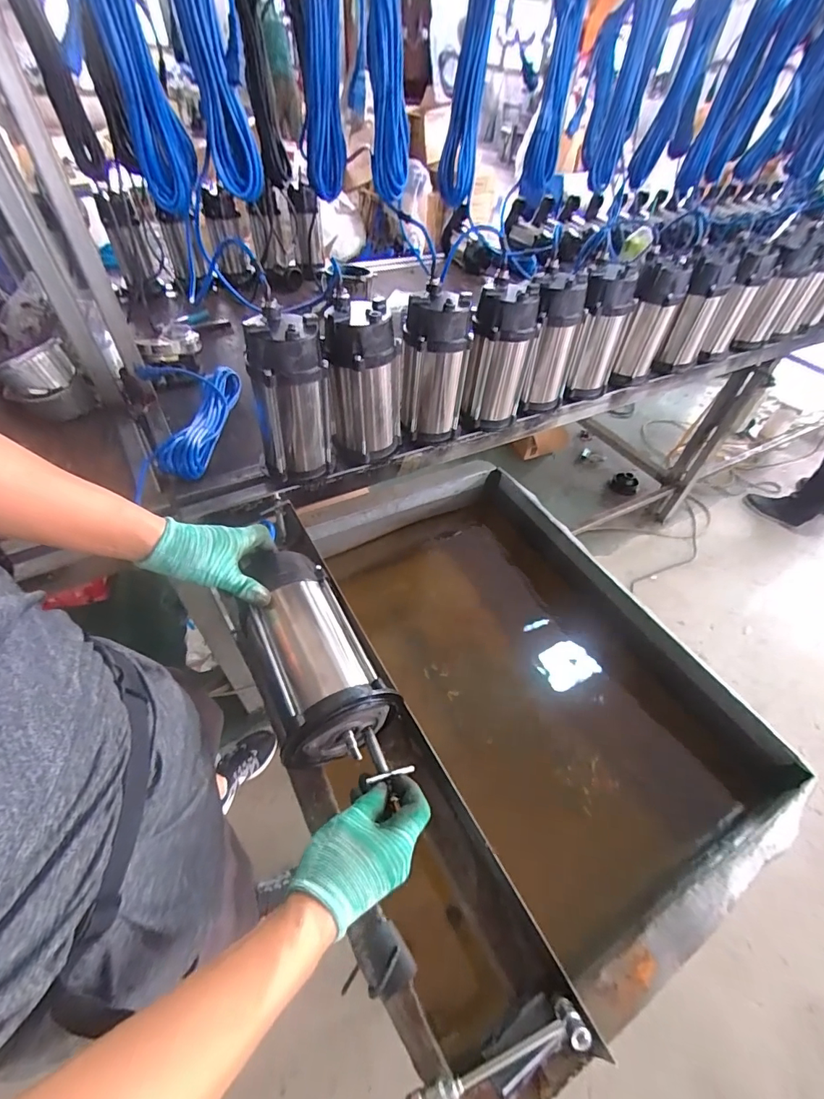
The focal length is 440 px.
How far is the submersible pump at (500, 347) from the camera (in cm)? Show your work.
Edge pixels: (509, 282), (486, 431)
Physical span ≈ 31.6 cm
Span in pixels = sqrt((509 - 486)^2 + (431 - 282)^2) = 151 px
Depth = focal length * physical span / span in pixels = 440 * 31.6 / 151 = 92.1 cm
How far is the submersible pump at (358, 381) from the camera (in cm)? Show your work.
Edge pixels: (363, 300), (363, 465)
Physical span ≈ 30.8 cm
Span in pixels = 465 - 300 = 165 px
Depth = focal length * physical span / span in pixels = 440 * 30.8 / 165 = 82.1 cm
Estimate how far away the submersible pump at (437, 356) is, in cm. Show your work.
Edge pixels: (438, 285), (434, 444)
Physical span ≈ 31.7 cm
Span in pixels = sqrt((438 - 434)^2 + (444 - 285)^2) = 159 px
Depth = focal length * physical span / span in pixels = 440 * 31.7 / 159 = 87.7 cm
